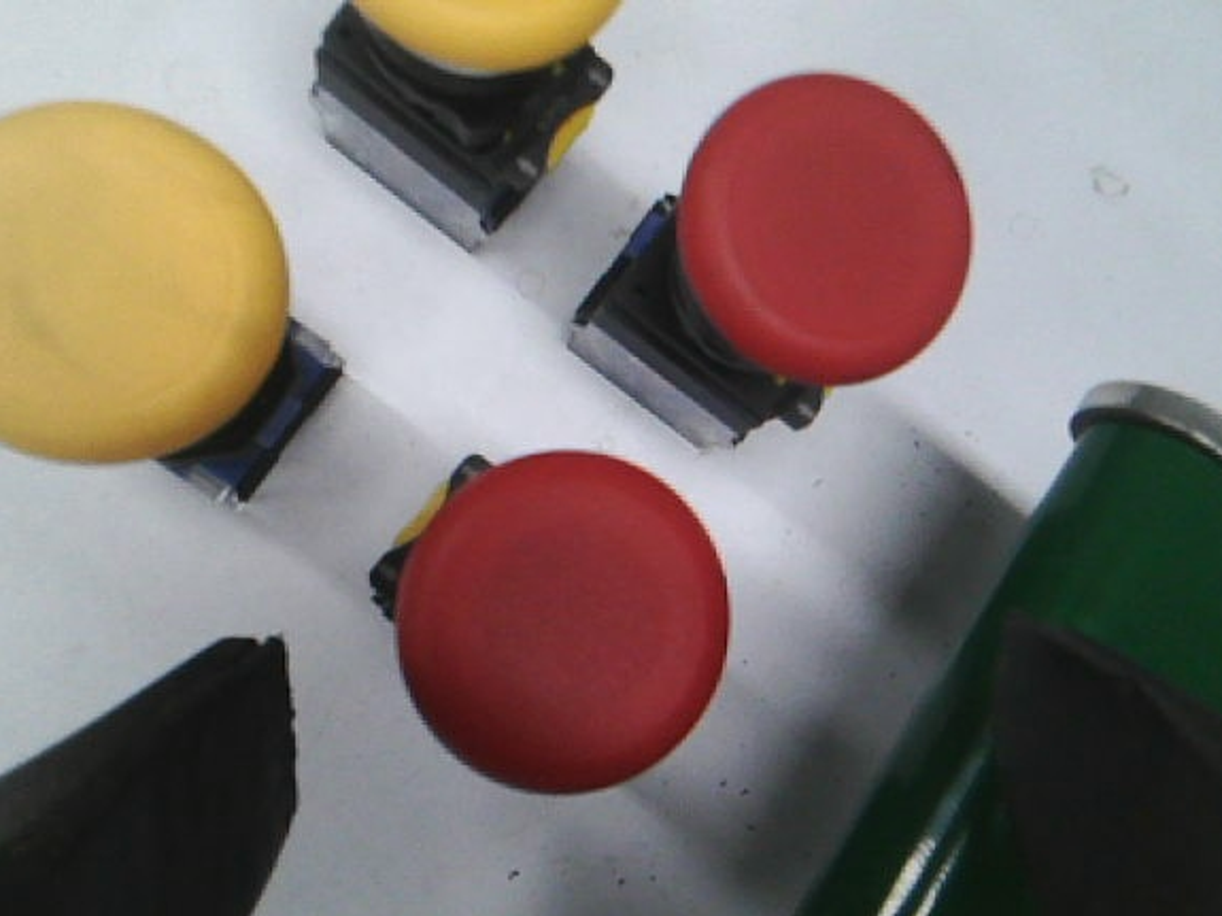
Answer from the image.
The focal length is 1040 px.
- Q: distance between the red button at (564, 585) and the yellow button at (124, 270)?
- about 5.7 cm
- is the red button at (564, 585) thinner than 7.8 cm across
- yes
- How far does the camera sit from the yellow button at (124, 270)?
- about 10.9 cm
